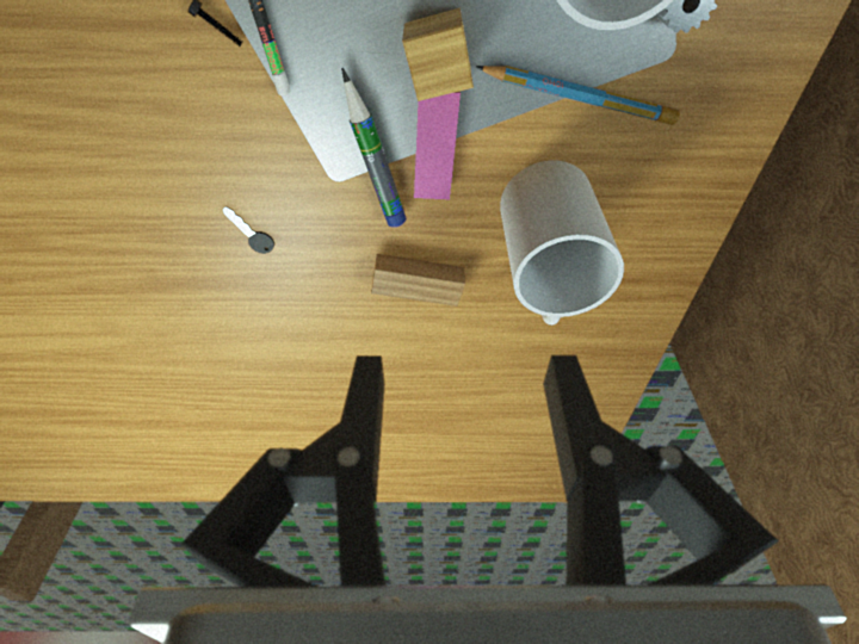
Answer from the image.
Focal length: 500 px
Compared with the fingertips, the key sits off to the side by 6.2 inches to the left.
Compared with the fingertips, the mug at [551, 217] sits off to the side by 2.8 inches to the right.
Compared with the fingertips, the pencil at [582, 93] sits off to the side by 3.7 inches to the right.
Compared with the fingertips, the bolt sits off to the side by 5.6 inches to the left.
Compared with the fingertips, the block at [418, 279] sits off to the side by 0.7 inches to the left.
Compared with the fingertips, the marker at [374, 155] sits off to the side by 1.9 inches to the left.
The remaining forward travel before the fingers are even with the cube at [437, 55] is 8.9 inches.
